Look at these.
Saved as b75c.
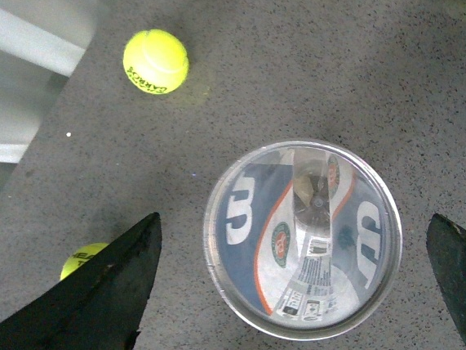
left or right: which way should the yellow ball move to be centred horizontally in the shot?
right
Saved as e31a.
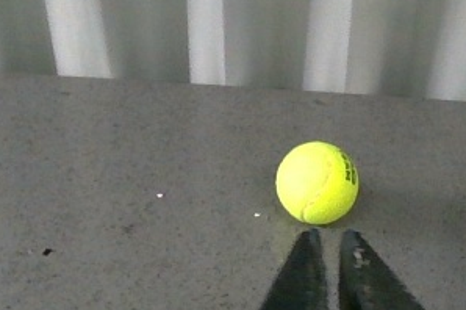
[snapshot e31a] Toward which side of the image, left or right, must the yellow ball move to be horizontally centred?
left
